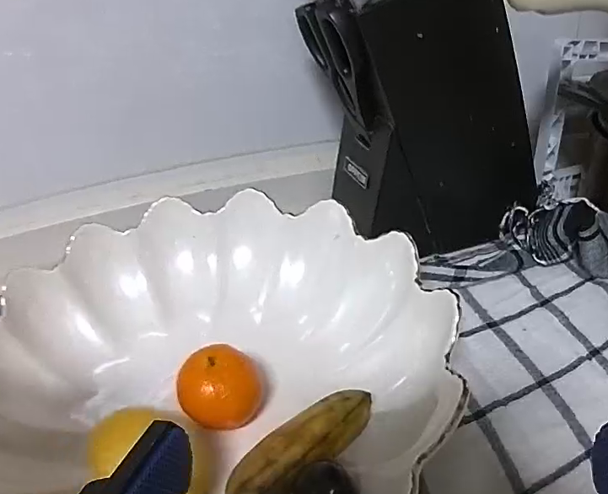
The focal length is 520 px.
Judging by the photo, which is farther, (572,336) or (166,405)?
(572,336)

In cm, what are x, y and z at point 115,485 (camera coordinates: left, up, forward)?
(3.7, -4.3, 8.6)

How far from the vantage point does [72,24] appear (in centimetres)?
35.5

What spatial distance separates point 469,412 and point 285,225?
17.3cm

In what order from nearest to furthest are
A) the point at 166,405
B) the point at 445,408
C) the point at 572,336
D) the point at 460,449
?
the point at 445,408 → the point at 460,449 → the point at 166,405 → the point at 572,336

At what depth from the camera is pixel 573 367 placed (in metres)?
0.301

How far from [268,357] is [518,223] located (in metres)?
0.235

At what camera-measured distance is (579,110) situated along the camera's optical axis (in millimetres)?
429

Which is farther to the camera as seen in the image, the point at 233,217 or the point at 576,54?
the point at 576,54

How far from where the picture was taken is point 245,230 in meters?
0.365

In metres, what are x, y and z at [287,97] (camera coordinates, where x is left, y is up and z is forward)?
(0.017, 0.129, 0.438)

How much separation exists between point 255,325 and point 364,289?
0.258 feet

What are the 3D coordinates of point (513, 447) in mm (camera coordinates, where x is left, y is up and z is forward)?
(-114, -112, 256)

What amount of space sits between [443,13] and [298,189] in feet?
0.699

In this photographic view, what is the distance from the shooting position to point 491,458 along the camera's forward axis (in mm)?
253

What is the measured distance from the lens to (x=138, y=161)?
43.2cm

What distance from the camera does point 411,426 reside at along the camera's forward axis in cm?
23.4

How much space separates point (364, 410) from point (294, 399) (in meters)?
0.051

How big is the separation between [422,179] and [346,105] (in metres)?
0.080

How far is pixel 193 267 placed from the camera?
14.30 inches

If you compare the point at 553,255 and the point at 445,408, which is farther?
the point at 553,255

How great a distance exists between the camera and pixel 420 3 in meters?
0.299

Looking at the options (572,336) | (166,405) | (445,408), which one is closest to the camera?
(445,408)
